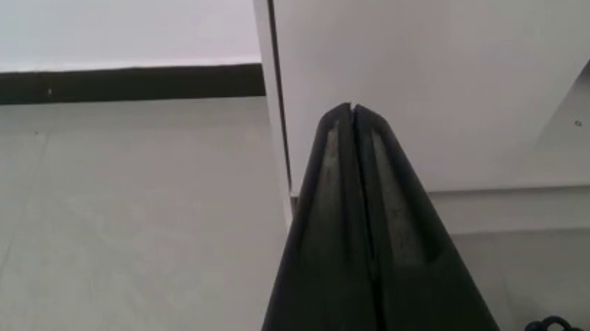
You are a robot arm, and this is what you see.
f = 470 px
Q: Camera distance of the spot at pixel x=458, y=202 in mm? Answer in a sentence.
A: I'd estimate 610 mm.
Q: Which is farther away in this picture, the spot at pixel x=300, y=6 or the spot at pixel x=283, y=83? Answer in a sentence.
A: The spot at pixel x=283, y=83 is deeper.
Q: How far away does the spot at pixel x=566, y=204 sit from the point where this was shot in mm? Tell me briefly.
A: 629 mm.
Q: how far away is the spot at pixel x=458, y=197 from the camera in this shot
(in mm) Tell me briefly.
A: Depth: 605 mm.
